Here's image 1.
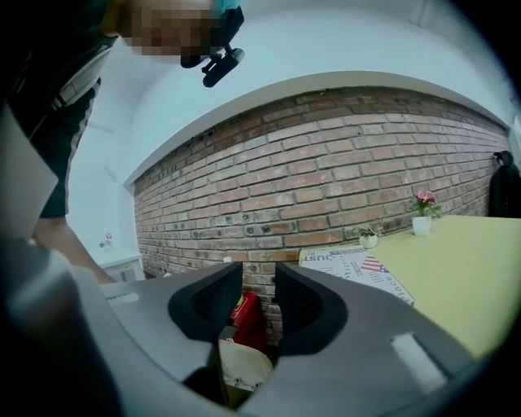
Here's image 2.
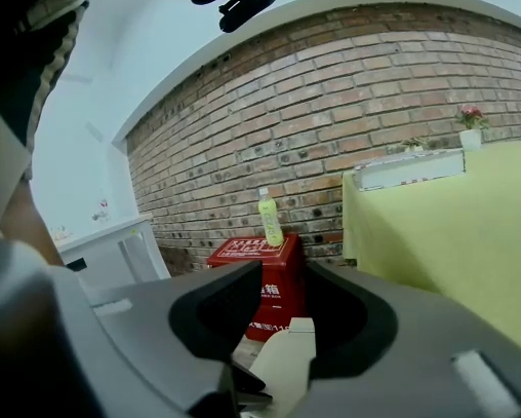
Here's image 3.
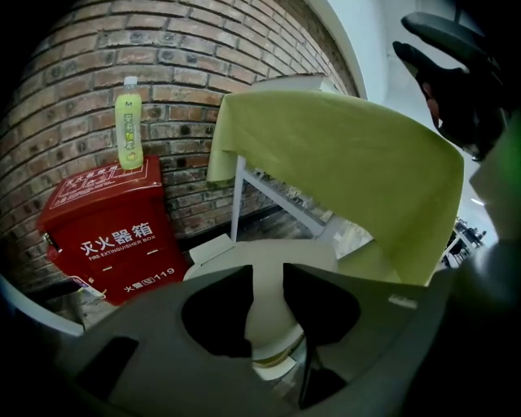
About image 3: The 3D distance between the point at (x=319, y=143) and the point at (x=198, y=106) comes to 402 millimeters.
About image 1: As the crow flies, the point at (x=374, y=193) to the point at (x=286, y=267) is 523 millimeters.
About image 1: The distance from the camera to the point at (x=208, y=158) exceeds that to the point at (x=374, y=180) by 259 millimeters.
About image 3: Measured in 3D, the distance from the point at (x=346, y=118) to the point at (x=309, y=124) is 64 millimeters.
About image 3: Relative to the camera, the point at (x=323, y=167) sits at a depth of 191 millimeters.
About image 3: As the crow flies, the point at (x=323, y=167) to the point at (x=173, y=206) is 553 millimeters.
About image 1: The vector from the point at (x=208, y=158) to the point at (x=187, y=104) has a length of 371 millimeters.
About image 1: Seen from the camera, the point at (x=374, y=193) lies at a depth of 382 millimeters.
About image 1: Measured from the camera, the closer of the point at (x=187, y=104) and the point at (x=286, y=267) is the point at (x=286, y=267).
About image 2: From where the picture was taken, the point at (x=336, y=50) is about 365 millimeters away.
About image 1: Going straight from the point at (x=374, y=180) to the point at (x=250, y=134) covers 591 millimeters.
